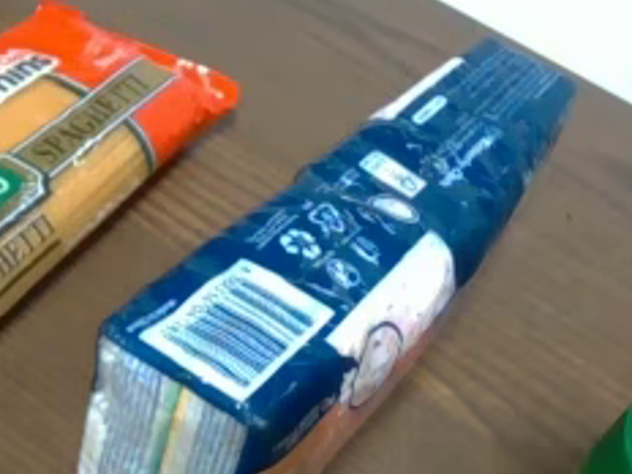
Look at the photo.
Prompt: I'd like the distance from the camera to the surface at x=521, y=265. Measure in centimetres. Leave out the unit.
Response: 41.5

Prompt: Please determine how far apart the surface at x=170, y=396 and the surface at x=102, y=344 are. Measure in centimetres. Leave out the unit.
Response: 2.1

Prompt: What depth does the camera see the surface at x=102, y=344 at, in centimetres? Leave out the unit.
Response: 21.4

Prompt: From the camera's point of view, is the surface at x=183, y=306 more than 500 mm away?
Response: No.

